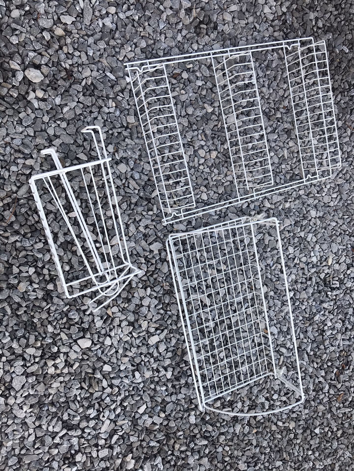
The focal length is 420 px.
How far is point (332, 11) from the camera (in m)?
0.99
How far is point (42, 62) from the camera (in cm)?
81.2
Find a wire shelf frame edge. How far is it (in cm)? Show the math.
Location: (263, 189)
Edges: (150, 158), (331, 99)
Size in pixels = √((331 - 150)² + (158 - 99)²) = 190 px
Actual size ≈ 42.0 cm
Distance from the camera = focal length · actual size / size in pixels = 420 · 42.0 / 190 = 92.8 cm
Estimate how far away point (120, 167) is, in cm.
86.9
